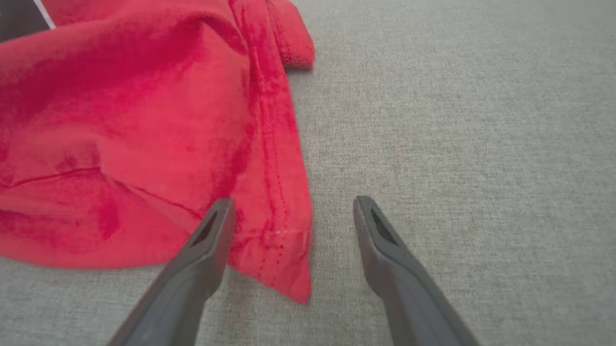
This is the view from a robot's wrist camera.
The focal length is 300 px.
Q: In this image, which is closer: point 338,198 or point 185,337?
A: point 185,337
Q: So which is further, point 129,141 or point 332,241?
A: point 129,141
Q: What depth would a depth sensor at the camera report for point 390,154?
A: about 13.9 centimetres
